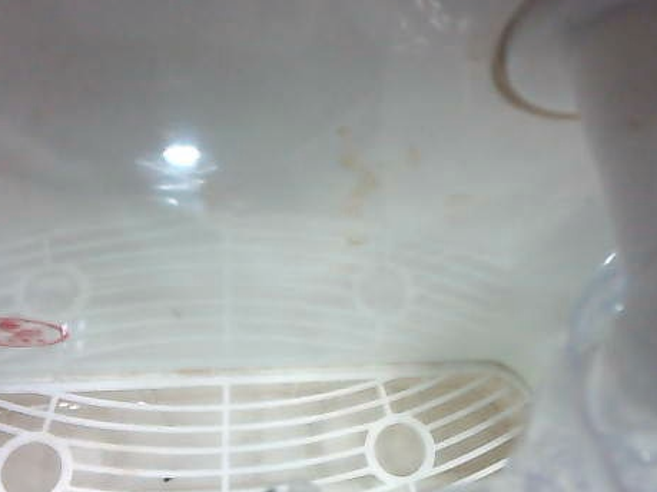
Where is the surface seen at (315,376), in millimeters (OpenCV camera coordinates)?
(-5, 48, 236)

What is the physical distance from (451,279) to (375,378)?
90 millimetres

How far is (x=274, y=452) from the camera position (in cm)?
22.6

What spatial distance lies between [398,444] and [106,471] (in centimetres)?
9.9

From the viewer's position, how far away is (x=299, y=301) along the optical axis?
0.169m

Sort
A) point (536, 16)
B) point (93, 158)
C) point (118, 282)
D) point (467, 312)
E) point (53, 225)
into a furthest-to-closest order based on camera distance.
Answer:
point (467, 312), point (118, 282), point (53, 225), point (93, 158), point (536, 16)

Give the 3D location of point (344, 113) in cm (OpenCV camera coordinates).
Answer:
(0.2, -1.9, 9.4)

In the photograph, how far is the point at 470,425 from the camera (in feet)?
0.775

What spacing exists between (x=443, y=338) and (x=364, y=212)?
0.097m

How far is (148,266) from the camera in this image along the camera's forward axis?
0.143 metres

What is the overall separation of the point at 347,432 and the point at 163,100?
16.9 cm

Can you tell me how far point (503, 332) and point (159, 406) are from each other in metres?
0.119

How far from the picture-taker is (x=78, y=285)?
0.151 m

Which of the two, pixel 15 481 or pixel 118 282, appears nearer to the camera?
pixel 118 282

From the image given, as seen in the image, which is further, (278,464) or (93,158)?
(278,464)

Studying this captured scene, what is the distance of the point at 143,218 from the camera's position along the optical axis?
0.399 feet

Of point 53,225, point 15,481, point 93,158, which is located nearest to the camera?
point 93,158

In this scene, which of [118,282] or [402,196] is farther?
[118,282]

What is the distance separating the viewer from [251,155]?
104 mm

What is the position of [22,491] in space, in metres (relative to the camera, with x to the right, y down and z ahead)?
(-0.098, 0.079, 0.211)

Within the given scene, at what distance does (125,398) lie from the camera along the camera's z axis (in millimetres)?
225

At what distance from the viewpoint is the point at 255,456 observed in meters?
0.224

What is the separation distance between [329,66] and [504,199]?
0.051m
